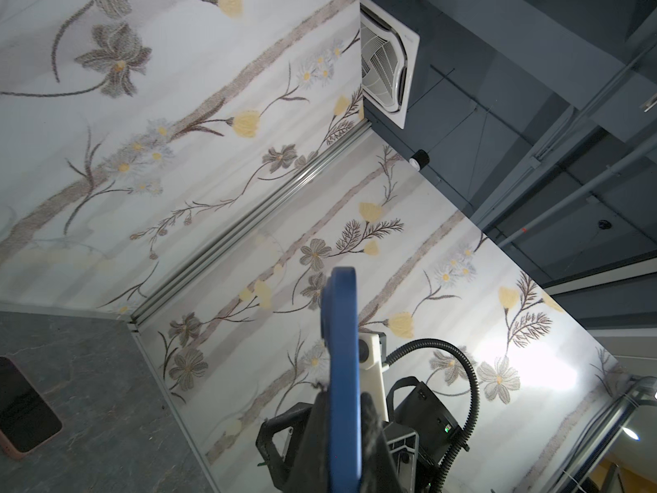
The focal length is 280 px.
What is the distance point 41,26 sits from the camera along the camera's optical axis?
370 mm

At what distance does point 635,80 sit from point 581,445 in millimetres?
1810

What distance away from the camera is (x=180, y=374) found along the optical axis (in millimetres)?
822

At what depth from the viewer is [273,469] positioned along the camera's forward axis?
8.92 inches

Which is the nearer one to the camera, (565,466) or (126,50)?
(126,50)

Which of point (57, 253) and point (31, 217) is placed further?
point (57, 253)

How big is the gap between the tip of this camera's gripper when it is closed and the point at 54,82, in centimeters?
57.1

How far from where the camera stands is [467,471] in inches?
26.06

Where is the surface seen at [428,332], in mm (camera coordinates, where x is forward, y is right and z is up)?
(764, 286, -228)

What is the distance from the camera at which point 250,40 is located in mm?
547

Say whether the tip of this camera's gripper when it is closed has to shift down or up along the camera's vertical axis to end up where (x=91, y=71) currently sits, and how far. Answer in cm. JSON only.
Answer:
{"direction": "up", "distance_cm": 29.4}

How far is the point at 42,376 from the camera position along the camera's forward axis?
0.517 m

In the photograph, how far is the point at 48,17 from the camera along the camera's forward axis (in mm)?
368

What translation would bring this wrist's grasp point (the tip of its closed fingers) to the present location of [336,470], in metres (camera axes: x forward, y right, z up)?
(-0.033, -0.004, 0.003)

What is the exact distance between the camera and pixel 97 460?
49.5 cm

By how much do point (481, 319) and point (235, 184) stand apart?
30.61 inches

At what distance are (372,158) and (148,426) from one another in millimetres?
895

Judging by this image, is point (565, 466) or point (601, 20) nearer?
point (565, 466)

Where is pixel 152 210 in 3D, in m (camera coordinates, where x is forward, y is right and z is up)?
(0.670, -0.409, 0.079)

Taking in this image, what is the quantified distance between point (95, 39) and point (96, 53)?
0.058ft

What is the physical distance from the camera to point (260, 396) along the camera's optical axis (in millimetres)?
778

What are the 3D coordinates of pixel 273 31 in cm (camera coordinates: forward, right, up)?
(56.1, -11.0, 40.9)

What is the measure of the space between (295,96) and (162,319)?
2.387 ft

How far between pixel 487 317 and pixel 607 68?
171.5 cm

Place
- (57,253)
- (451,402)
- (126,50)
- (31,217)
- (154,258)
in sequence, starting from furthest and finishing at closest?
(154,258) > (451,402) > (57,253) > (31,217) > (126,50)

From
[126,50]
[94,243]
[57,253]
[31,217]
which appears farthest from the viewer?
[94,243]

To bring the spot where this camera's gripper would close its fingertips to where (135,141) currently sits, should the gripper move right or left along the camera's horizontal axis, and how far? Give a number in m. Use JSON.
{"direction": "left", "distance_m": 0.366}
